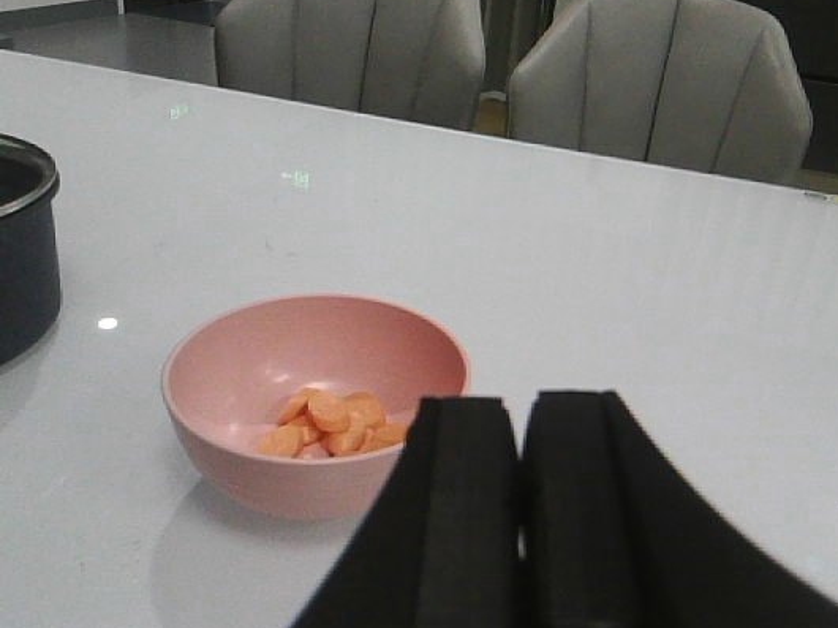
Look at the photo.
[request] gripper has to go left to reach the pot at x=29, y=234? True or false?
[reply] True
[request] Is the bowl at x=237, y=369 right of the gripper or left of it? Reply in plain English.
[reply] The answer is left.
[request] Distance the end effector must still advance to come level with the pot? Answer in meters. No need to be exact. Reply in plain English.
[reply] Roughly 0.28 metres ahead of the tips.
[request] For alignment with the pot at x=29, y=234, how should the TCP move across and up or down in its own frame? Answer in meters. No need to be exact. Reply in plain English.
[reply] To center the pot at x=29, y=234 on the tool axis, the gripper moves 0.25 metres to the left and 0.07 metres down.
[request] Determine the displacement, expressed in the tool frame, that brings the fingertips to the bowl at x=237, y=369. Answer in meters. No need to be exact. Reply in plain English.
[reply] It's 0.13 metres to the left, 0.12 metres down and 0.24 metres forward in the gripper's frame.
